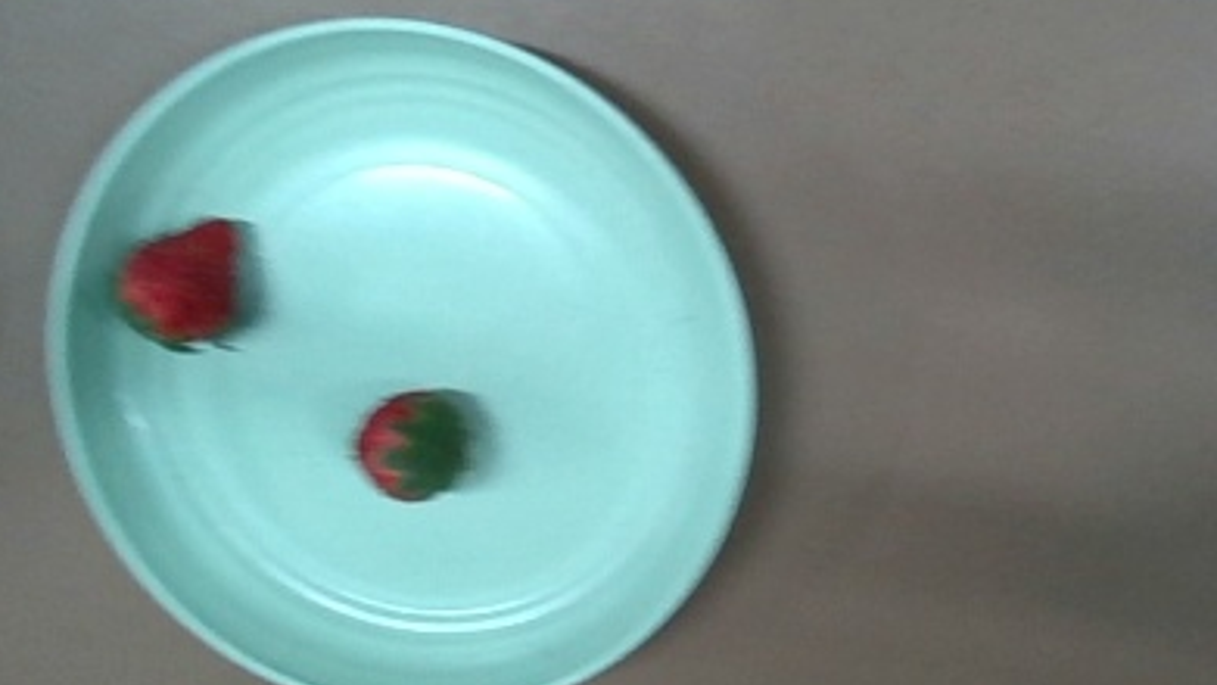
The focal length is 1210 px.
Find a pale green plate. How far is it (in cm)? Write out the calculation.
Pixel: (636, 166)
Edges: (48, 368), (754, 368)
Size in the image = 754 − 48 = 706 px
True size ≈ 20.0 cm
Depth = focal length × true size ÷ size in the image = 1210 × 20.0 ÷ 706 = 34.3 cm
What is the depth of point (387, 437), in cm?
32.9
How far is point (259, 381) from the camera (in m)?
0.36
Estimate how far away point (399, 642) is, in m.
0.37
